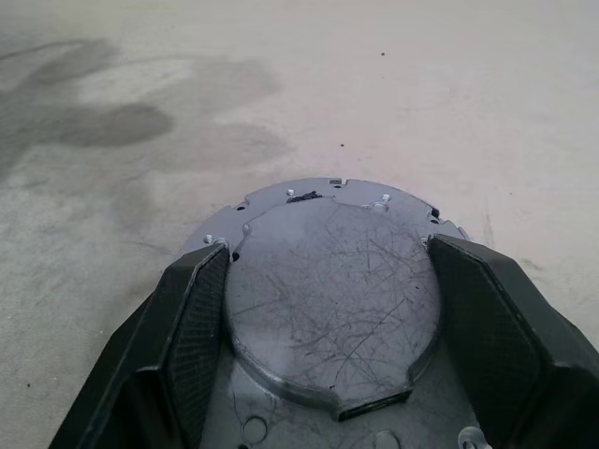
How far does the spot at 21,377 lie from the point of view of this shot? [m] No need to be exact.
0.10 m from the camera.
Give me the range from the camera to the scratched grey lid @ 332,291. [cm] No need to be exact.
Roughly 9 cm from the viewpoint.
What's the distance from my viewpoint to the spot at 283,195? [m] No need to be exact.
The spot at 283,195 sits about 0.12 m away.
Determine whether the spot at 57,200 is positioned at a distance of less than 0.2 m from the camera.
Yes
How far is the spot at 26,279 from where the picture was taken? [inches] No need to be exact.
Somewhere near 5 in.
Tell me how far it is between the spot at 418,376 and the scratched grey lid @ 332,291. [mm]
roughly 28 mm
